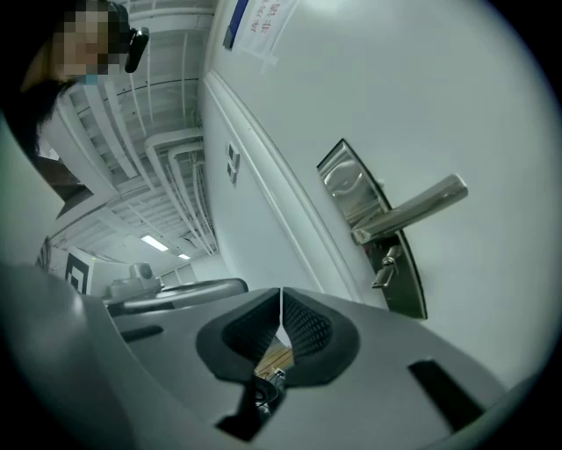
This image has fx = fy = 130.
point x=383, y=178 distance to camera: 14.5 cm
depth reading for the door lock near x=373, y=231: 12.6 cm
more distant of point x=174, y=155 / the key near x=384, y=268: point x=174, y=155
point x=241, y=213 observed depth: 70.1 cm
